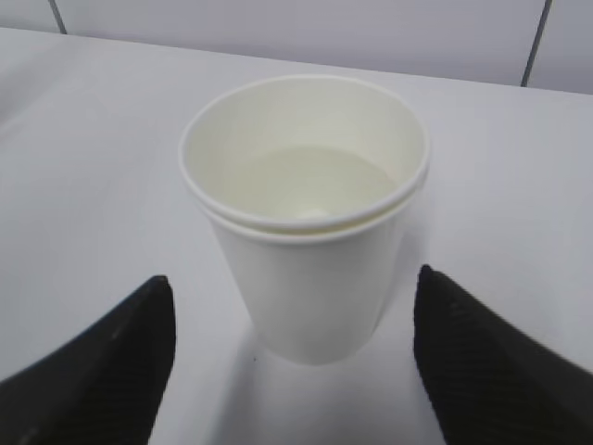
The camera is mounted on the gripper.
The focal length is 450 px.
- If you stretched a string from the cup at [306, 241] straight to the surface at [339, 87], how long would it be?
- 2.7 inches
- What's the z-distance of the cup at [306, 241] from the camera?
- 4.6 inches
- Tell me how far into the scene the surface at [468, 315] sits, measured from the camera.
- 3.7 inches
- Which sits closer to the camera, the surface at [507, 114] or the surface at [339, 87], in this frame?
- the surface at [339, 87]
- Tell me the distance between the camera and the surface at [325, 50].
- 14.3 inches
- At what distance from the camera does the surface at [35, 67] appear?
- 15.2 inches
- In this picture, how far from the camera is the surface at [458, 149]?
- 10.5 inches
